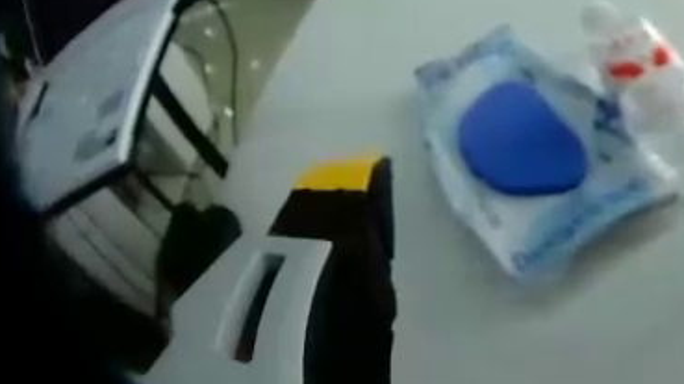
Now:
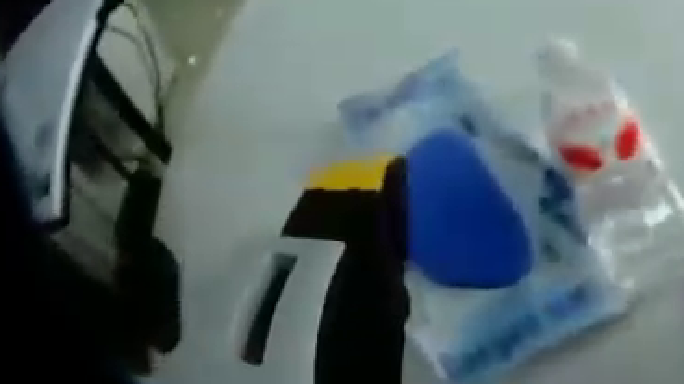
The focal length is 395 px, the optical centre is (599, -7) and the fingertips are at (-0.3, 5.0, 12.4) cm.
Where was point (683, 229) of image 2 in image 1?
out of view
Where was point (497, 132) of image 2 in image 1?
[554, 76]
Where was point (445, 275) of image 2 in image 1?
[515, 185]
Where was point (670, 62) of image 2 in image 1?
out of view
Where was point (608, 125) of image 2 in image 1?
[645, 47]
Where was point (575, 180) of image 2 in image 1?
[623, 89]
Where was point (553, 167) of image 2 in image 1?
[604, 98]
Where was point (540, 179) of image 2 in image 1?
[593, 107]
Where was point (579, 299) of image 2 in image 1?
[633, 187]
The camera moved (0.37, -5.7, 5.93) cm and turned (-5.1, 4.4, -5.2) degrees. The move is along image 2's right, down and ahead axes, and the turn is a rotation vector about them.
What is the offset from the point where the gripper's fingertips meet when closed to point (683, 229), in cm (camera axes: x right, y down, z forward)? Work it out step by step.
In image 1: out of view, so can't triangulate
Depth ≈ 19.5 cm
Right of the camera ≈ 4.8 cm
Down from the camera ≈ 13.6 cm
Offset = (right, down, depth) - fingertips = (4.8, 13.6, 19.5) - (-0.3, 5.0, 12.4) = (5.1, 8.6, 7.1) cm
Between the fingers? no
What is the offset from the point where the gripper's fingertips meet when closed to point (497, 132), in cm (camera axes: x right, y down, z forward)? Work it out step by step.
In image 1: (554, 76)
Lens distortion: too large to triangulate
Depth ≈ 24.0 cm
Right of the camera ≈ -6.6 cm
Down from the camera ≈ 9.0 cm
Offset = (right, down, depth) - fingertips = (-6.6, 9.0, 24.0) - (-0.3, 5.0, 12.4) = (-6.3, 4.0, 11.6) cm
Between the fingers? no
